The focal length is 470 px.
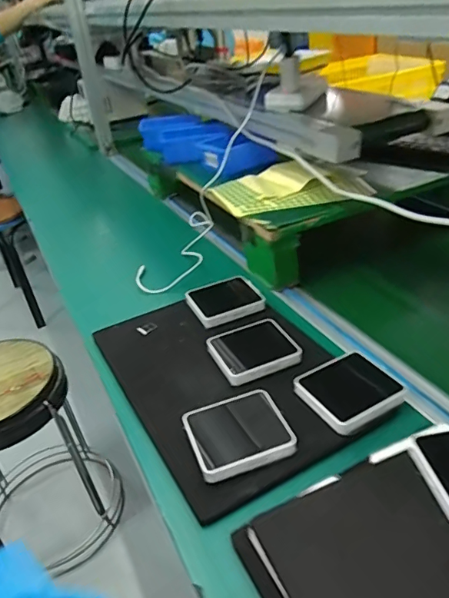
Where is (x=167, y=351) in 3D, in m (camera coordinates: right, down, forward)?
(-0.077, 0.071, 0.641)

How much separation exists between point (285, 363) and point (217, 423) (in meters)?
0.117

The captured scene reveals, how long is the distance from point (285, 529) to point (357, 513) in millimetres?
60

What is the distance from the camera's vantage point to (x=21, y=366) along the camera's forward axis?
106.0 cm

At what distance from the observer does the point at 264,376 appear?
577 millimetres

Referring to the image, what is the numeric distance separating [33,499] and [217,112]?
3.828 ft

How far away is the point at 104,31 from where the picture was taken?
1383 mm

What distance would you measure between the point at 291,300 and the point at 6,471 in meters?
1.027

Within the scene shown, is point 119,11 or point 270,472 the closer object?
point 270,472

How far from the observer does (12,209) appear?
1.838 meters

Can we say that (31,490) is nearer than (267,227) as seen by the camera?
No

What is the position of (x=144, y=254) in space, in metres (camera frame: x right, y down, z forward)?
(-0.348, -0.193, 2.073)

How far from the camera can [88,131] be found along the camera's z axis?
186.8 cm

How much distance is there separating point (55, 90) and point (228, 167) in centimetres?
168.7

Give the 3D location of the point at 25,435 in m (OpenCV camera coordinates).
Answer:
(-0.404, 0.277, 0.964)

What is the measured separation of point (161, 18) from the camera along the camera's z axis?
2.973 ft

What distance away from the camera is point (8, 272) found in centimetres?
251.3

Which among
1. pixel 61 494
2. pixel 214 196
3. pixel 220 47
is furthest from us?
pixel 220 47

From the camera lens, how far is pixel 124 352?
0.655m

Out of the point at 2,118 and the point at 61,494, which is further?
the point at 2,118

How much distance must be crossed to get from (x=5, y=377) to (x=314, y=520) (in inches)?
33.45

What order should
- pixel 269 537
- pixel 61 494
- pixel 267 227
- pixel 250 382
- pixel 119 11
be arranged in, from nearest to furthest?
pixel 269 537, pixel 250 382, pixel 267 227, pixel 119 11, pixel 61 494

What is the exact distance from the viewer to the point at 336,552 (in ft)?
1.255
